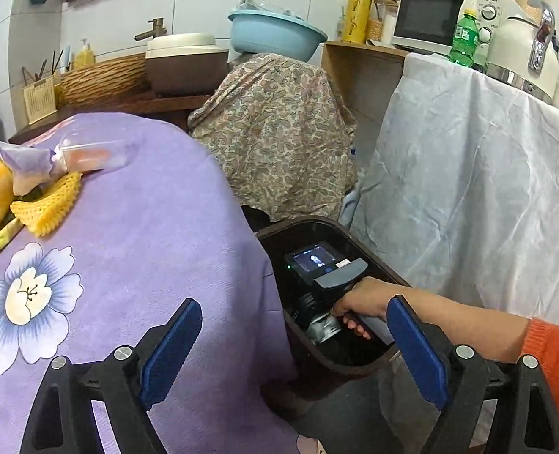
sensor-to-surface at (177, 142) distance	328 mm.
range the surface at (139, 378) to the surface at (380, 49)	902 mm.
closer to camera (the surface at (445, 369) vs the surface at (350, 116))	The surface at (445, 369).
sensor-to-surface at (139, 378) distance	62 mm.
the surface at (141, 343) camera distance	76 mm.
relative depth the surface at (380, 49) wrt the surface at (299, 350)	301 mm.
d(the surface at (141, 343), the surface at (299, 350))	295 mm.
